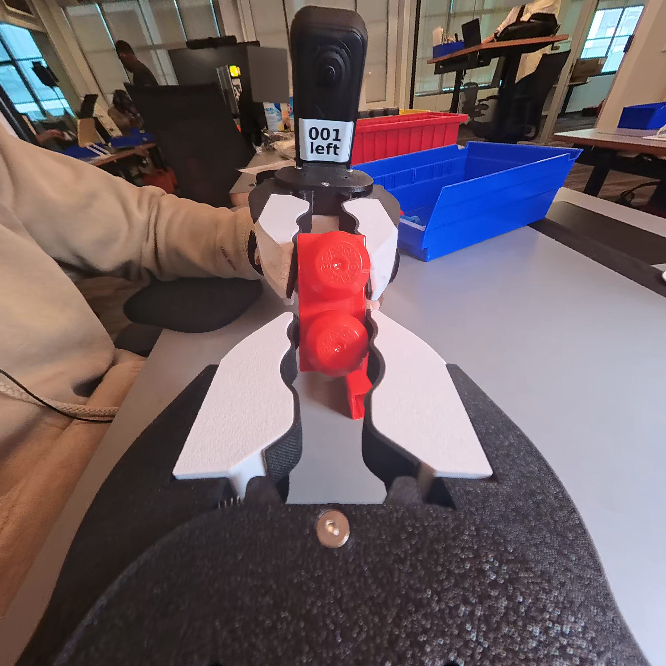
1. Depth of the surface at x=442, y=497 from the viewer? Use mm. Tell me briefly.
Roughly 61 mm from the viewpoint.
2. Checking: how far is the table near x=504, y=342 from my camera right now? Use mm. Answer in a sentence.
The table near x=504, y=342 sits about 269 mm away.
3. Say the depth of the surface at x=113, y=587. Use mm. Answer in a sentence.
Its depth is about 43 mm.
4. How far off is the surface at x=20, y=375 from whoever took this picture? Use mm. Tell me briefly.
Approximately 215 mm.
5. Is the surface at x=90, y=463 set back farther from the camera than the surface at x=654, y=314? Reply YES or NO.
NO
